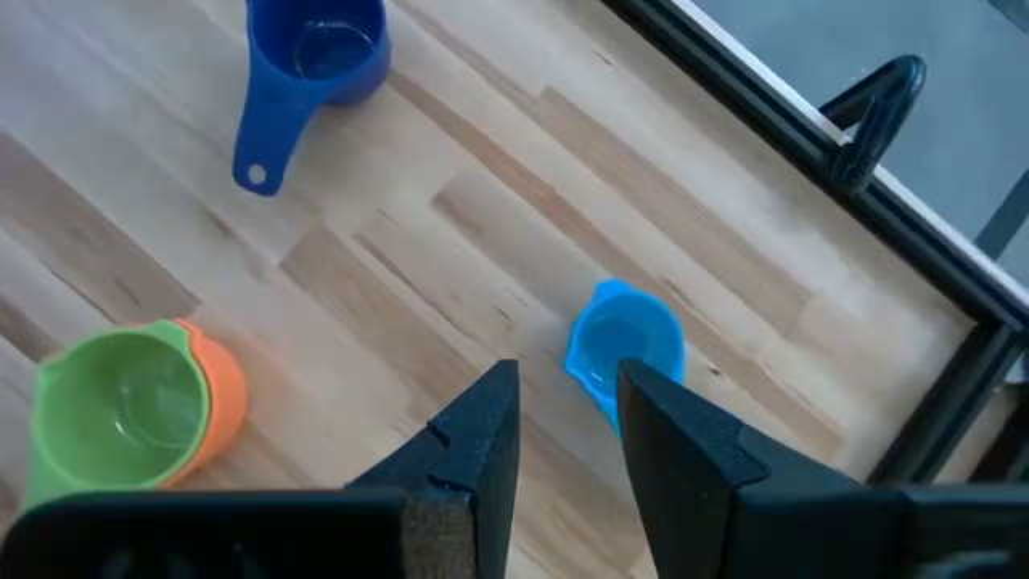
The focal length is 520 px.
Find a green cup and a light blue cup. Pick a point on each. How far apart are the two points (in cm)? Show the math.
Green cup: pixel (122, 396), depth ≈ 29.3 cm
Light blue cup: pixel (627, 327), depth ≈ 31.0 cm
Offset across the image ≈ 29.1 cm
Depth offset = 31.0 - 29.3 = 1.7 cm
Distance = √(offset across the image² + depth offset²) = √(29.1² + 1.7²) = 29.1 cm
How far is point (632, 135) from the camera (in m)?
0.348
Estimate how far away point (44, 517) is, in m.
0.034
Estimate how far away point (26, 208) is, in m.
0.313
